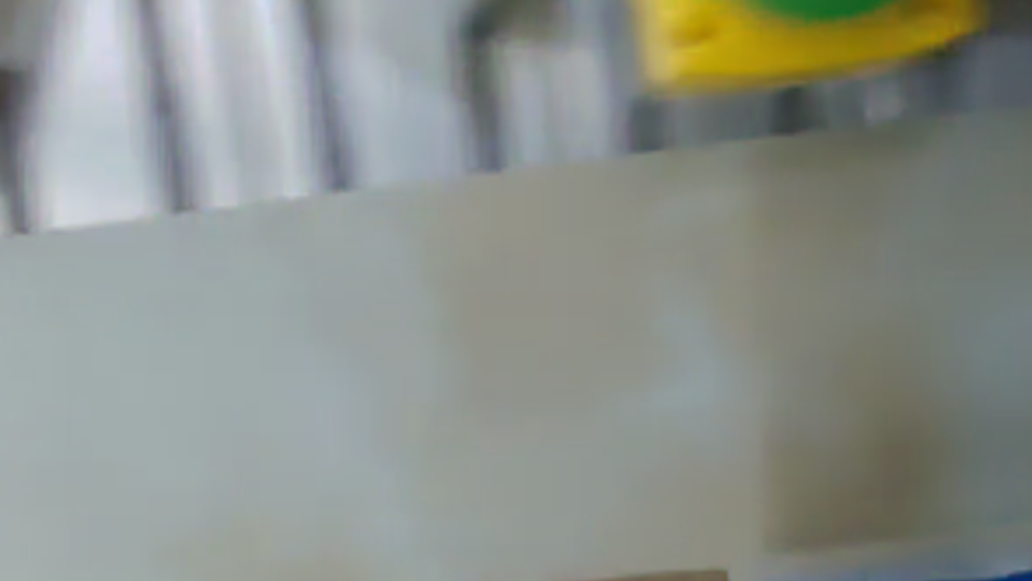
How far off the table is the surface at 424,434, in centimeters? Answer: About 0.0 cm
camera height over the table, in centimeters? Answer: About 42.2 cm
